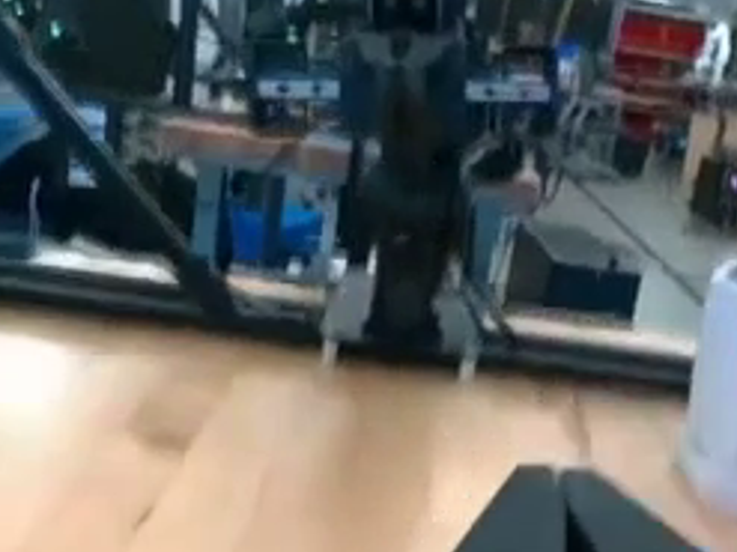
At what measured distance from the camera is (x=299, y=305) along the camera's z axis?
0.79 m

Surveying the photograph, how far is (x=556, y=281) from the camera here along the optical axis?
8.517 feet

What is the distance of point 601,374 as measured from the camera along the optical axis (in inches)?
29.71

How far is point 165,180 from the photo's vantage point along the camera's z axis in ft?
6.89

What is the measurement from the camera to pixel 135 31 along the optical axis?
2.35 m

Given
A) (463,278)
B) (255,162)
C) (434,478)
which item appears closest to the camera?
(434,478)

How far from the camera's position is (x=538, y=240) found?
286.9 centimetres

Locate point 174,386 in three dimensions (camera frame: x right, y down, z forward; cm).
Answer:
(-12.8, 7.5, 66.6)

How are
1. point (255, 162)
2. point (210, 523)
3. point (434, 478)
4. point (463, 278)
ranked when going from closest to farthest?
1. point (210, 523)
2. point (434, 478)
3. point (463, 278)
4. point (255, 162)

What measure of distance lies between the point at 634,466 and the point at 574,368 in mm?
151

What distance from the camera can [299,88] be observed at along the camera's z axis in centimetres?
62.8

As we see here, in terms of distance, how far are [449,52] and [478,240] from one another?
0.672 feet

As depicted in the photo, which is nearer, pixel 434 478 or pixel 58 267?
pixel 434 478

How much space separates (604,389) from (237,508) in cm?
34.7

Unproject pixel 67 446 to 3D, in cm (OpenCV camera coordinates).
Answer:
(-16.9, 9.8, 56.5)

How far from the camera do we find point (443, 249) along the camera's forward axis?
2.457 ft

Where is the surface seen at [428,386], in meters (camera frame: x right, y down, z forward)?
(0.046, 0.082, 0.715)

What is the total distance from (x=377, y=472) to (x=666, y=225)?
429.1 centimetres

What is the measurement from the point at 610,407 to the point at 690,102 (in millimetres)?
4138

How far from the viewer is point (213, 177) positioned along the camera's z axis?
2.07 meters

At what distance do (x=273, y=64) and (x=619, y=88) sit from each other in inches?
168.33

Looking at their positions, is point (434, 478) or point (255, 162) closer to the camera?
point (434, 478)

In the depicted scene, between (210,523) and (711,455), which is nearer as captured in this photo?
(210,523)
